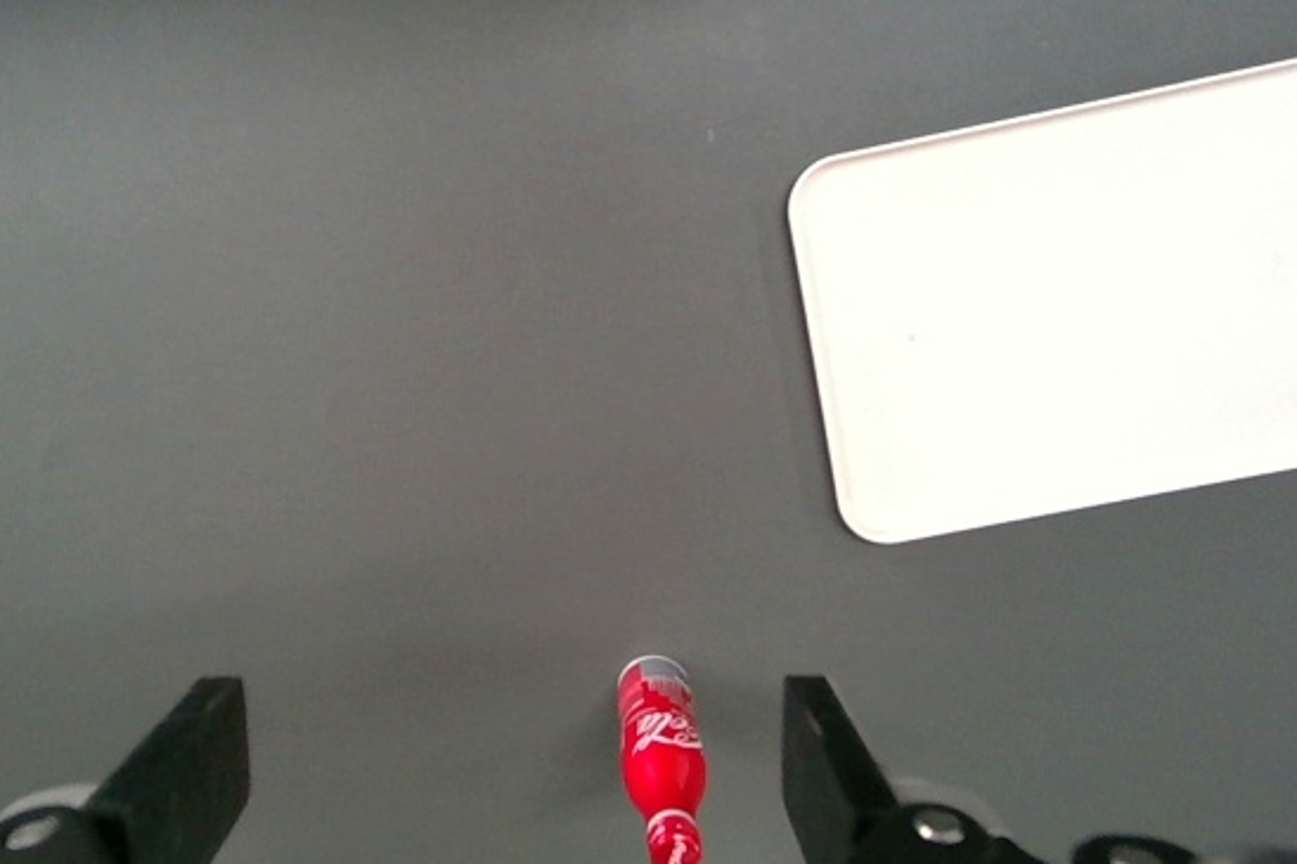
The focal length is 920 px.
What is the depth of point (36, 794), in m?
0.69
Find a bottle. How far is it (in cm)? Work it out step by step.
Pixel: (663, 768)
Edge pixels: (622, 774), (703, 758)
Size in pixels = √((703 − 622)² + (774 − 758)²) = 83 px
True size ≈ 4.9 cm
Depth = focal length × true size / size in pixels = 920 × 4.9 / 83 = 54.3 cm
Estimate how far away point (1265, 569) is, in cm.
63.1
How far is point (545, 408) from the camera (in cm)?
63.0
